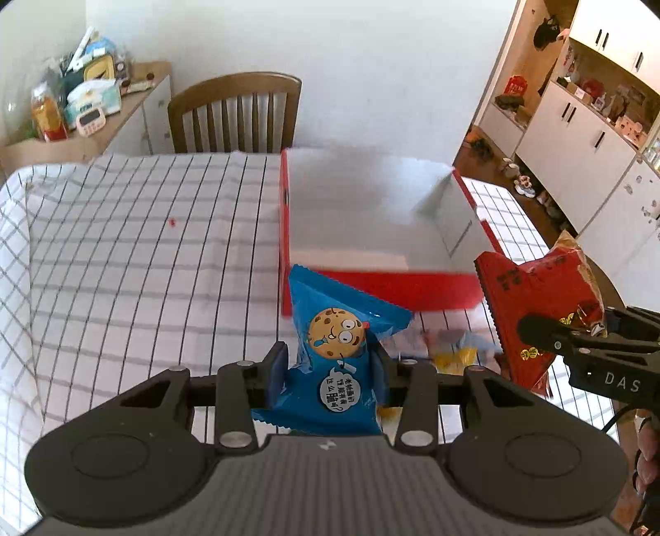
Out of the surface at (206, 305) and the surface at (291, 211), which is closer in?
the surface at (206, 305)
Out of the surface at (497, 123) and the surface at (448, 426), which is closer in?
the surface at (448, 426)
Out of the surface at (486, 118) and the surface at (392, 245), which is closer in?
the surface at (392, 245)
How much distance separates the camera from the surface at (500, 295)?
18.9 cm
